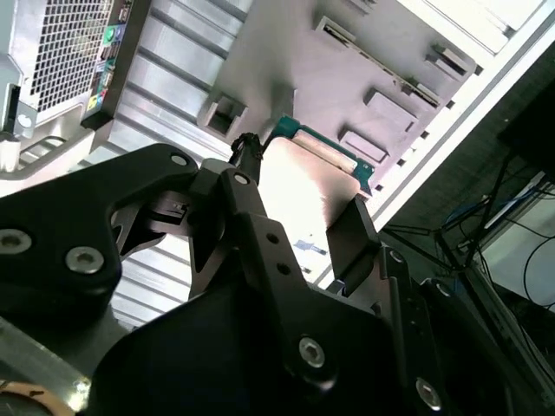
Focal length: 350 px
Prompt: Camera-to-point (120, 108) range?
Response: About 15.0 in.

Prompt: If I'm looking through this camera, how far away is point (523, 172)?
Response: About 50.4 in.

Prompt: what is distance of point (457, 201) to the camera
Response: About 54.1 in.

Prompt: What's the range from the camera to point (388, 320)?
Response: About 3.5 in.

